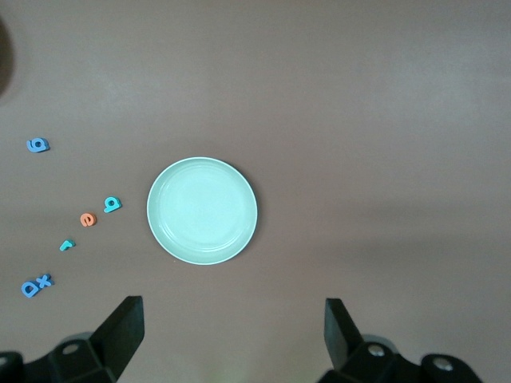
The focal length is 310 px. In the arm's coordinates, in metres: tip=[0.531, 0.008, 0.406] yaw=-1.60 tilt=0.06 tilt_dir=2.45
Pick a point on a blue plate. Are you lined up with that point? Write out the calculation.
Blue plate: at (201, 201)
Where the gripper would land: (257, 189)
Error right in the image ≈ -0.102 m
Error up in the image ≈ -0.021 m
Image right, in the arm's axes = (cos(yaw), sin(yaw)) = (cos(-1.60), sin(-1.60)) = (-0.029, -1.000)
Image up, in the arm's axes = (-sin(yaw), cos(yaw)) = (1.000, -0.029)
Move = error right * image right + error up * image up = -0.102 * (-0.029, -1.000) + (-0.021) * (1.000, -0.029) = (-0.018, 0.103) m
Goal = tip + move = (0.531, 0.008) + (-0.018, 0.103) = (0.513, 0.111) m
Length of the move = sqrt((-0.018)^2 + 0.103^2) = 0.105 m
Lined up (within 0.02 m)? 0.105 >= 0.02, so no
